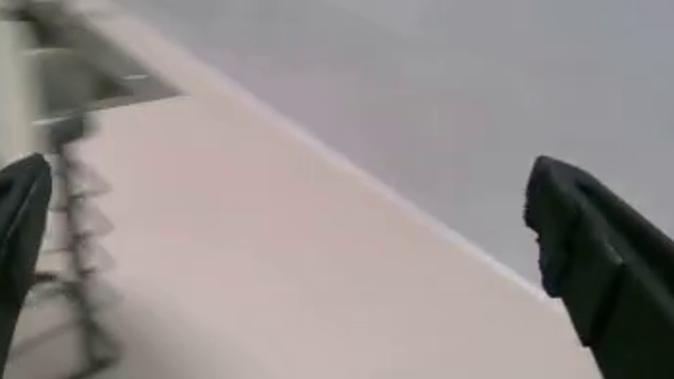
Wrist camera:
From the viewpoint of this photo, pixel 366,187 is 68.6 cm away.
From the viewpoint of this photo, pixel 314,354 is 48.2 cm away.
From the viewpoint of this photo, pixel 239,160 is 67.5 cm away.
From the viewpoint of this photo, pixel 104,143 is 65.9 cm away.
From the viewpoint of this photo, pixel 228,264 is 54.6 cm away.
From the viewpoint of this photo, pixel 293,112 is 79.7 cm away.
